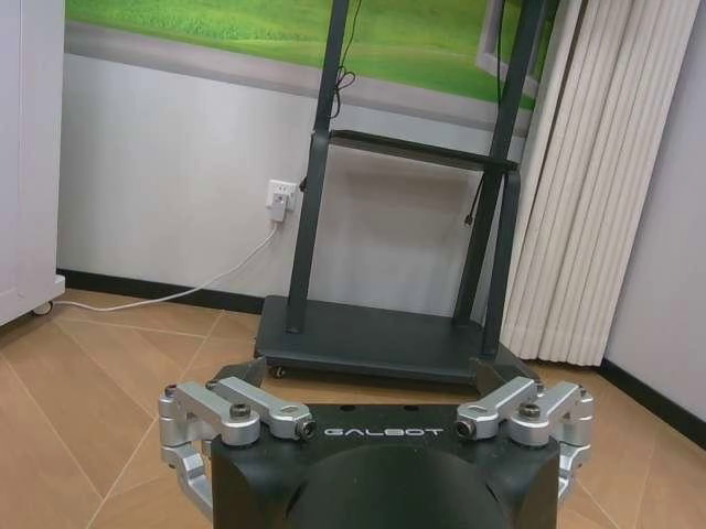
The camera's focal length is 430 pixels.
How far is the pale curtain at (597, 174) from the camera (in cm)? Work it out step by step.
True size ≈ 36.8 cm
Opposite edges: (531, 157), (648, 188)
Size in pixels = sqrt((648 - 531)^2 + (188 - 157)^2) = 121 px
Depth = focal length * true size / size in pixels = 430 * 36.8 / 121 = 130.8 cm
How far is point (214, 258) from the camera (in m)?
1.365
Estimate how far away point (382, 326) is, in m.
1.232
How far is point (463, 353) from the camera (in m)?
1.143
